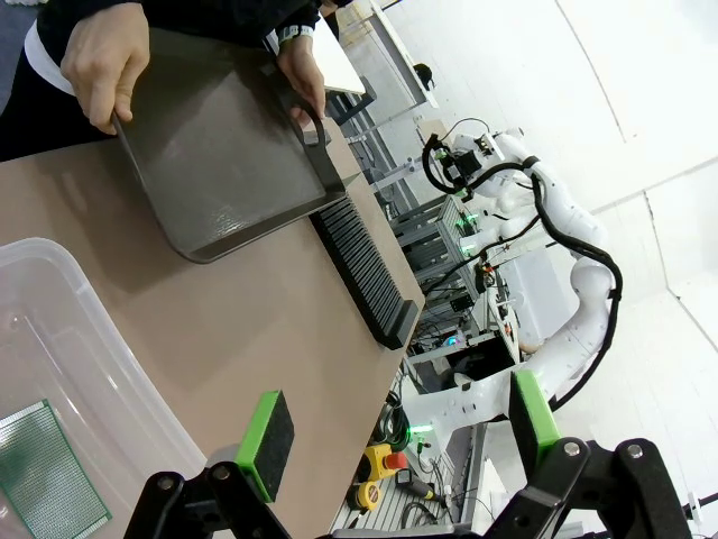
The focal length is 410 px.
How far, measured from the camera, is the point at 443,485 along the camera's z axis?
3.679 ft

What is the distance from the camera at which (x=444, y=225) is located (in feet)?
8.306

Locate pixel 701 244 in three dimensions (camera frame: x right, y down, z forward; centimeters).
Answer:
(389.9, -35.4, 344.3)

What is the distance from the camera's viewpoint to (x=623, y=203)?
363.7 cm

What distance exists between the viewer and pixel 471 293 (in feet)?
8.618

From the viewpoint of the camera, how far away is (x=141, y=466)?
0.313 metres

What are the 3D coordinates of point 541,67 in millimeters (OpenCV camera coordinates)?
(1803, -2048, 3385)

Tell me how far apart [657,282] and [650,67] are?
239.1cm

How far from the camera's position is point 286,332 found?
1.964ft

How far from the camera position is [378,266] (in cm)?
92.5

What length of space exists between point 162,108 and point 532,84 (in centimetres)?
401.9

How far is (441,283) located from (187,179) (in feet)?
8.064

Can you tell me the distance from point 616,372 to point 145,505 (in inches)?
169.37

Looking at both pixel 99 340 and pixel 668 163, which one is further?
pixel 668 163

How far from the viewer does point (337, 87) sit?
4.039 ft

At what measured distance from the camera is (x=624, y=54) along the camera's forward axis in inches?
118.58

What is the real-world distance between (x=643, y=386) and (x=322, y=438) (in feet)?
12.104

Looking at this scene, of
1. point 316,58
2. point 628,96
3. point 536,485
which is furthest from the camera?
point 628,96

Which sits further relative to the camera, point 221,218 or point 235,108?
point 235,108

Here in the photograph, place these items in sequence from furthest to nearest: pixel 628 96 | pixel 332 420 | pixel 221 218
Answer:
1. pixel 628 96
2. pixel 332 420
3. pixel 221 218

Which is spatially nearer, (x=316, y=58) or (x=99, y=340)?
(x=99, y=340)

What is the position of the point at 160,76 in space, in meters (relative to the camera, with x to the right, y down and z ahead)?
(-0.242, -0.243, 0.417)

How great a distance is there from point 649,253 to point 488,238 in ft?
8.411
